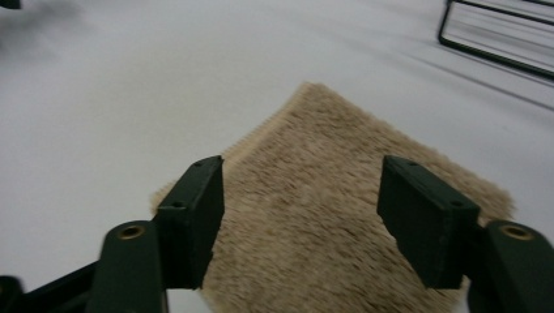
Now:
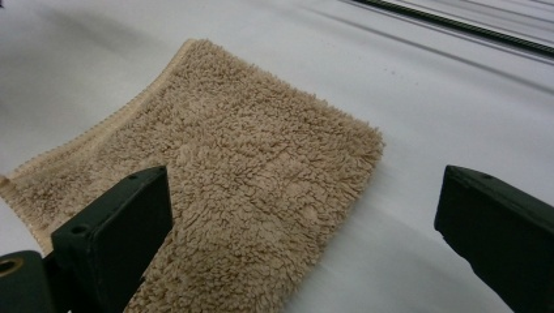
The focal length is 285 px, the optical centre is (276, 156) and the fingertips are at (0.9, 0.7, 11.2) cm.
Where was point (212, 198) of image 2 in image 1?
[340, 242]
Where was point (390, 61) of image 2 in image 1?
[501, 116]
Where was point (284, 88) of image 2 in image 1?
[403, 139]
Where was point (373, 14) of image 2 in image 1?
[476, 65]
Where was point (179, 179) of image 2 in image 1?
[307, 219]
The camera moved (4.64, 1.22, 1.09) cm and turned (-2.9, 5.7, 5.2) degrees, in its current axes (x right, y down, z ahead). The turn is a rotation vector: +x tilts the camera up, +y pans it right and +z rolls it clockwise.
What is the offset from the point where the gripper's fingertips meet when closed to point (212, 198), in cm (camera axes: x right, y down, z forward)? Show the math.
Match in image 1: (340, 242)
Lens distortion: small
With the camera's turn undone = (340, 242) rotated by (2.9, -5.7, -5.2) degrees = (317, 220)
Shift in x = 317 - 212 = 105 px
Pixels from centre = 317 - 276 = 41 px
Depth = (focal length * move right - pixels from centre * move ahead) / shift = (285 * 4.64 - 41 * 1.09) / 105 = (1322.4 - 44.69) / 105 = 1277.71 / 105 = 12.2 cm
Right of the camera = (x - centre x) * depth / focal length = (212 - 276) * 12.2 / 285 = -2.7 cm
Down from the camera = (y - centre y) * depth / focal length = (198 - 156) * 12.2 / 285 = 1.8 cm
Offset = (right, down, depth) - fingertips = (-2.7, 1.8, 12.2) - (0.9, 0.7, 11.2) = (-3.6, 1.1, 1.0) cm
Is that point where the fingertips would close? maybe
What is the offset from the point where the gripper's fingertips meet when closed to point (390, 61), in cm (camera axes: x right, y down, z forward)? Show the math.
Match in image 1: (501, 116)
Lens distortion: small
With the camera's turn undone = (501, 116) rotated by (2.9, -5.7, -5.2) degrees = (455, 87)
Shift in x = 455 - 390 = 65 px
Pixels from centre = 455 - 276 = 179 px
Depth = (focal length * move right - pixels from centre * move ahead) / shift = (285 * 4.64 - 179 * 1.09) / 65 = (1322.4 - 195.11) / 65 = 1127.29 / 65 = 17.3 cm
Right of the camera = (x - centre x) * depth / focal length = (390 - 276) * 17.3 / 285 = 6.9 cm
Down from the camera = (y - centre y) * depth / focal length = (61 - 156) * 17.3 / 285 = -5.8 cm
Offset = (right, down, depth) - fingertips = (6.9, -5.8, 17.3) - (0.9, 0.7, 11.2) = (6.0, -6.5, 6.1) cm
Is that point where the fingertips would close? no
